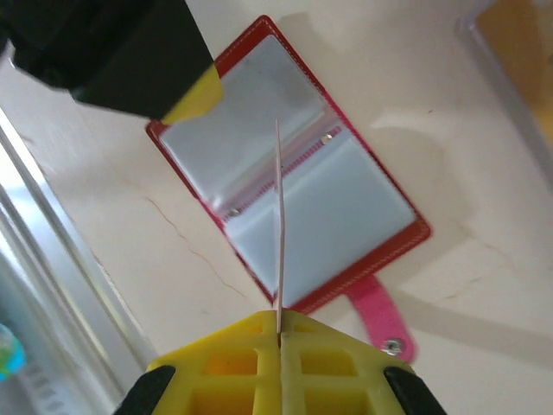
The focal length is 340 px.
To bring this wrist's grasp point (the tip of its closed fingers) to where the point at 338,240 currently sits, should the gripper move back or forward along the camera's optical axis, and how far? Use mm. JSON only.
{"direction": "forward", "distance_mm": 98}

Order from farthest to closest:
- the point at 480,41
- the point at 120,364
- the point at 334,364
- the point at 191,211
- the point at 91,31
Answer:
the point at 120,364 > the point at 191,211 > the point at 480,41 > the point at 91,31 > the point at 334,364

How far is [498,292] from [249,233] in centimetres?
14.2

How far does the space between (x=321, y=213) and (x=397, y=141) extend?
5.7cm

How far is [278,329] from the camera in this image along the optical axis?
3.07 inches

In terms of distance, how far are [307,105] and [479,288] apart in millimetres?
139

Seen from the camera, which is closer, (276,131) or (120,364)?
(276,131)

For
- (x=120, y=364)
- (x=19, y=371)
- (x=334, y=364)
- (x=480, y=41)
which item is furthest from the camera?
(x=19, y=371)

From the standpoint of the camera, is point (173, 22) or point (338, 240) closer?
point (173, 22)

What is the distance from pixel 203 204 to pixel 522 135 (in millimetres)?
183

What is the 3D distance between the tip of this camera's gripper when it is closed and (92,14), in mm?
111

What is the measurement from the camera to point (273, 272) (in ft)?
0.664

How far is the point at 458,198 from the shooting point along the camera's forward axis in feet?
0.600

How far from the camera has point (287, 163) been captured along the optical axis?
19.7 centimetres

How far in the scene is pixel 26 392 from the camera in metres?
0.277

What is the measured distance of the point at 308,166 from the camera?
0.636 ft

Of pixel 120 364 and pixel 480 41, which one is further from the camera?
pixel 120 364

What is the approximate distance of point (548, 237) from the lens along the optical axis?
17.4 centimetres

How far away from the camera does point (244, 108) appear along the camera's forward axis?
0.200m

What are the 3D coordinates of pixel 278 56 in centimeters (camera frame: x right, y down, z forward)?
(0.2, -8.6, 19.3)

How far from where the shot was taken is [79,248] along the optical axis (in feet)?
0.822

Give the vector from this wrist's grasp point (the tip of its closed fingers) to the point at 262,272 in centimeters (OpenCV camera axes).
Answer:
(-0.9, 0.5, 11.0)

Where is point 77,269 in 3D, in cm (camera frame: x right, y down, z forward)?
(-14.7, 4.6, 25.1)

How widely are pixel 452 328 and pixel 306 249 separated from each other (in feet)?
0.306

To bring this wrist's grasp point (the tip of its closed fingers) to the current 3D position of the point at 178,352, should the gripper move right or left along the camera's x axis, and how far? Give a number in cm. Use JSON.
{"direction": "left", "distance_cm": 2.1}

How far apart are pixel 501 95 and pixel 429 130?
0.038 meters

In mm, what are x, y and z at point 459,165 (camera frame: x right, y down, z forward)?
(99, -23, 181)
